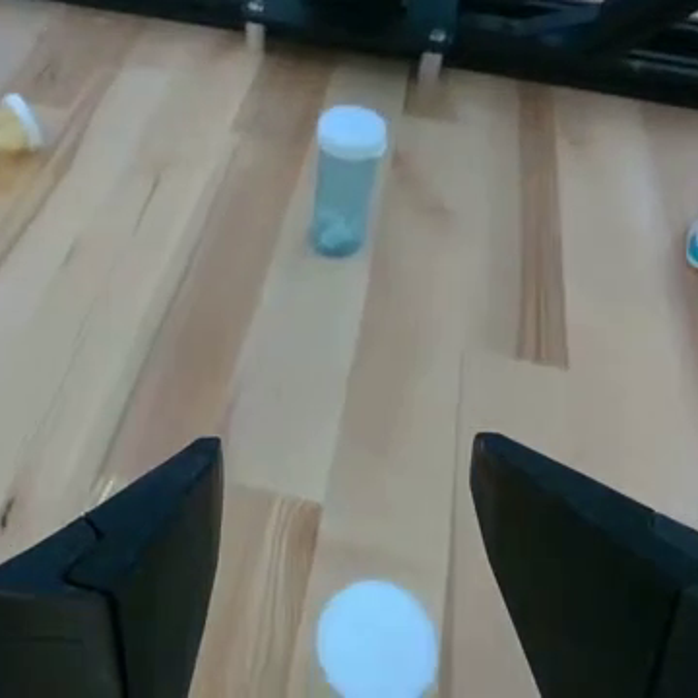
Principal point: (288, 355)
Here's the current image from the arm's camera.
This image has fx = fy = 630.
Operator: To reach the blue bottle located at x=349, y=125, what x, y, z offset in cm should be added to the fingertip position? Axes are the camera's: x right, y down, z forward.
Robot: (1.3, -10.9, 13.6)
